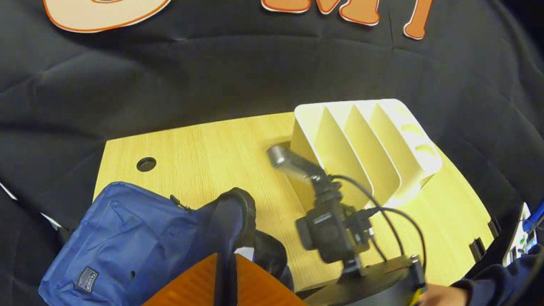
For this image, determine the depth of the surface at (62,122). No need to be exact. Tell me briefly.
Estimated at 43 centimetres.
Estimate the camera's range to the surface at (53,107). No need to be exact. Tell me briefly.
38 centimetres, roughly.
How far back from the lens is the surface at (130,127)? No need to be exact. Tell me briefly.
Around 59 centimetres.
Tell me the distance from the camera to the surface at (339,271). No need to be exact. Tell me briefly.
The depth is 40 centimetres.
